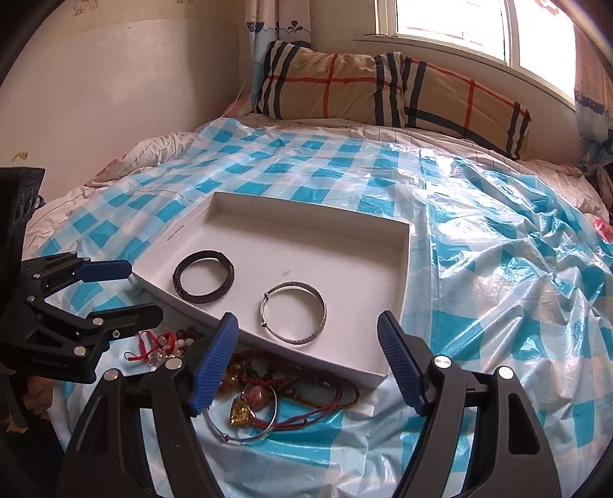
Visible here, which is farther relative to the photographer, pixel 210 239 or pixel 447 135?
pixel 447 135

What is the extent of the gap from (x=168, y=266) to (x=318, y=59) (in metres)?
0.974

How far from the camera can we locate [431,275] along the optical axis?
0.218 metres

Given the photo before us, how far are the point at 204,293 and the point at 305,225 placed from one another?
0.153 metres

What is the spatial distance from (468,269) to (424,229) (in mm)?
86

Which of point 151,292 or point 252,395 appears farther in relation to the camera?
point 151,292

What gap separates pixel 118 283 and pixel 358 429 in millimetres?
309

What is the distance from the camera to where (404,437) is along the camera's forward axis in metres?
0.123

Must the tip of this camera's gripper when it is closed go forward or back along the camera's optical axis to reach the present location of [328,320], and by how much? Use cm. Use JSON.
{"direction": "forward", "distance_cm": 8.4}

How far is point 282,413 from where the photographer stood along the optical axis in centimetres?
14.2

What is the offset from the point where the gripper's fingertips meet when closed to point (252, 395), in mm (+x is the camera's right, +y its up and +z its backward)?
(-42, -64, -18)

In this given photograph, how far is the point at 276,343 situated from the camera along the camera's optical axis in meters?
0.162

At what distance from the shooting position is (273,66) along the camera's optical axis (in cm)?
76.9

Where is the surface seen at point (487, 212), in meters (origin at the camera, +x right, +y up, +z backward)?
(0.316, 0.078, -0.322)

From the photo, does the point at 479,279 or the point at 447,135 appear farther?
the point at 447,135

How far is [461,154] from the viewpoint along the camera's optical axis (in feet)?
1.824

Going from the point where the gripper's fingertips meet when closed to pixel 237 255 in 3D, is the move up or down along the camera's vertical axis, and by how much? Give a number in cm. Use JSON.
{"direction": "up", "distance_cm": 3.9}

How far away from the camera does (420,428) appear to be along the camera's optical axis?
0.125m

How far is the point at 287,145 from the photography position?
25.94 inches

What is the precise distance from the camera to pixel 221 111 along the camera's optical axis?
1.028m

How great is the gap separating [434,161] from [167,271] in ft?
2.141

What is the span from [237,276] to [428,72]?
3.262 feet

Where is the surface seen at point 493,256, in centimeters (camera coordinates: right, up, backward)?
(23.0, 0.1, -22.6)

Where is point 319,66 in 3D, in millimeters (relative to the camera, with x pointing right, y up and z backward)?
(48, 774, -725)

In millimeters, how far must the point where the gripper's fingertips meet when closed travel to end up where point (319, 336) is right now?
81

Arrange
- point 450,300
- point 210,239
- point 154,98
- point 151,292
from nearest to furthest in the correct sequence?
1. point 450,300
2. point 151,292
3. point 210,239
4. point 154,98

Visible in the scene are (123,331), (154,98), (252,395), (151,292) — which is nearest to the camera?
(123,331)
